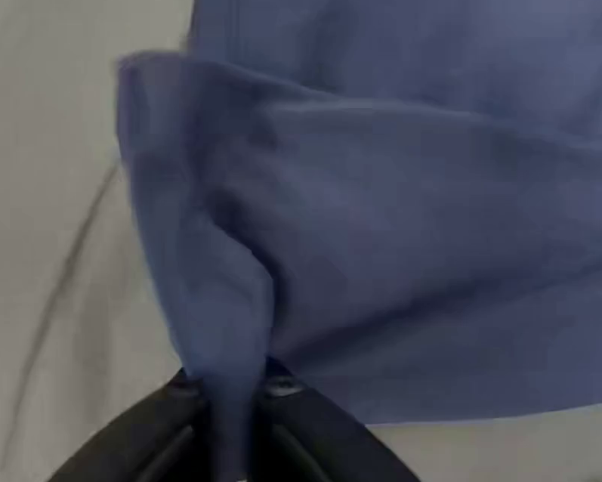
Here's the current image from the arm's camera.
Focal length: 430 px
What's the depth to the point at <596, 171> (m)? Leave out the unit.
0.172
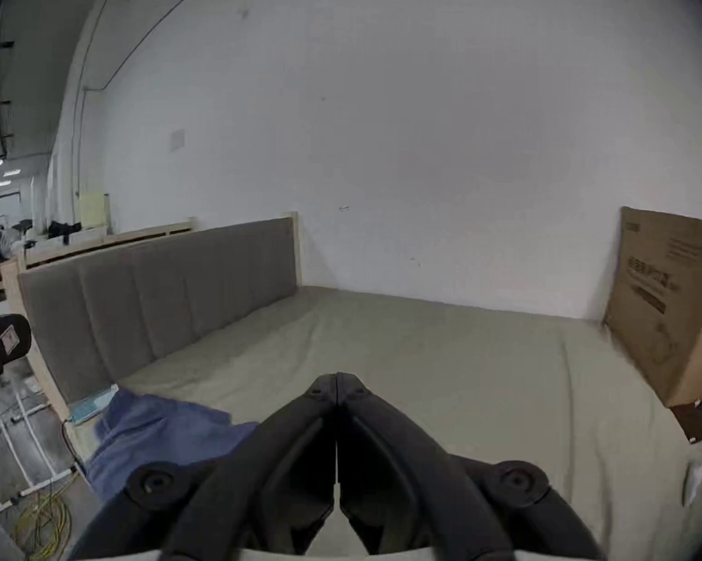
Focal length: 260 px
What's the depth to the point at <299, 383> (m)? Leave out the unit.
0.589
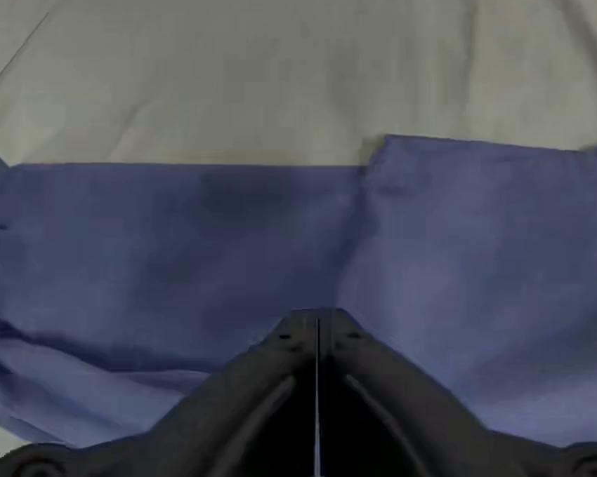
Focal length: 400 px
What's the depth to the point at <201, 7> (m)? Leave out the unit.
0.317
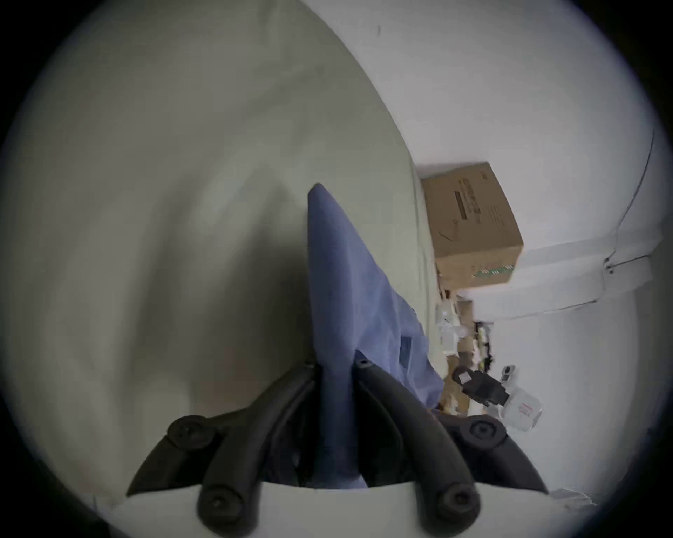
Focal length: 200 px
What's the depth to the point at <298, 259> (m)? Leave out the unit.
0.145
